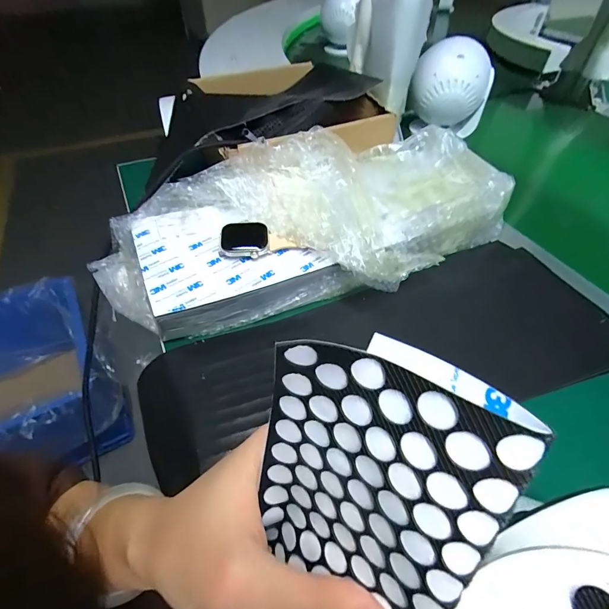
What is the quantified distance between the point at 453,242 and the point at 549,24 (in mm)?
1311

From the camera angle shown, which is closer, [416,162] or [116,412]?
[416,162]

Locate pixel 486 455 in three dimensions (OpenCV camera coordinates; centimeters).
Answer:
(4.2, 3.5, 8.1)

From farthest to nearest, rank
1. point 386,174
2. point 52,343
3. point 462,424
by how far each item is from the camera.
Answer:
point 52,343
point 386,174
point 462,424

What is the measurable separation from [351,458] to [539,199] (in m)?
0.860

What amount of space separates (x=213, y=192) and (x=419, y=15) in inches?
13.17

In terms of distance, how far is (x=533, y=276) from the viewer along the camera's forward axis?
357mm

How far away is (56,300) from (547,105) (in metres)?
1.253

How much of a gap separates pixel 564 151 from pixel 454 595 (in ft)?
2.816

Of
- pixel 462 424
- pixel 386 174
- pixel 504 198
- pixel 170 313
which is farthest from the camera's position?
pixel 386 174

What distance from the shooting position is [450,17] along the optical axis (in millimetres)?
1303

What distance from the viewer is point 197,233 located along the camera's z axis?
31.8 cm

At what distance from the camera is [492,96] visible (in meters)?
0.661

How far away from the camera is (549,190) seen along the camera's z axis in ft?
2.416

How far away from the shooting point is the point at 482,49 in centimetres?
46.9

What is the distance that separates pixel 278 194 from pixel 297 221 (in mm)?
43

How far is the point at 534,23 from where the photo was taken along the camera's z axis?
1.040 metres

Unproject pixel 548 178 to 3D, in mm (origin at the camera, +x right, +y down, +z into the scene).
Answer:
(510, -264, 728)

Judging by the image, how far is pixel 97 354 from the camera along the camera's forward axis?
1.690ft

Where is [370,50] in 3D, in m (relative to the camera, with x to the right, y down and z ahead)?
(0.087, -0.337, 0.461)

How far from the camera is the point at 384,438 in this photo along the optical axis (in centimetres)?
9.6

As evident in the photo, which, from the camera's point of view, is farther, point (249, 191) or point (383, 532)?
point (249, 191)
